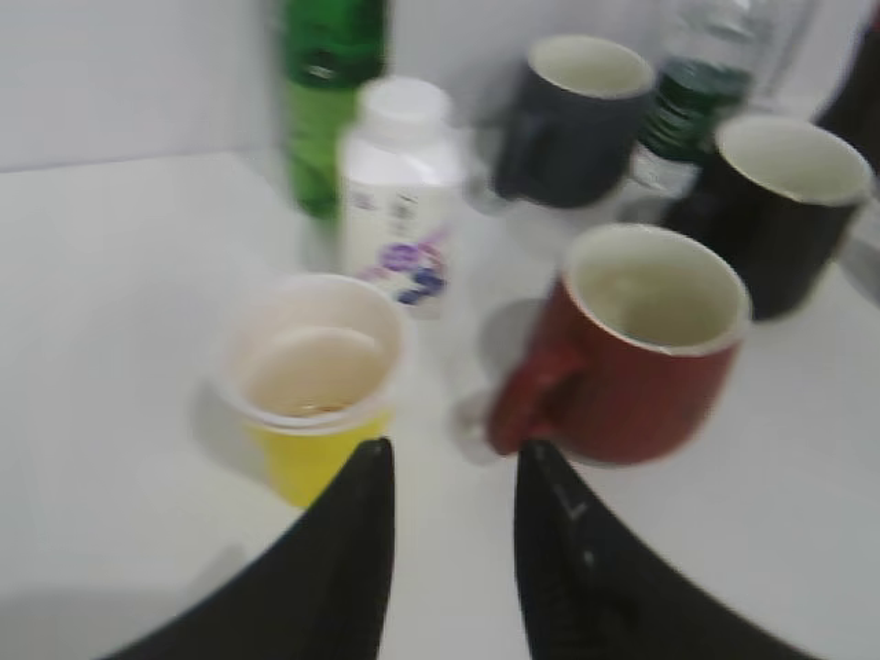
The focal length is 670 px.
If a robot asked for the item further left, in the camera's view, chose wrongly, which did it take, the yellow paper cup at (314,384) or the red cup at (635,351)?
The red cup
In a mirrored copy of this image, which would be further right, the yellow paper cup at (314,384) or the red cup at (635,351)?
The yellow paper cup
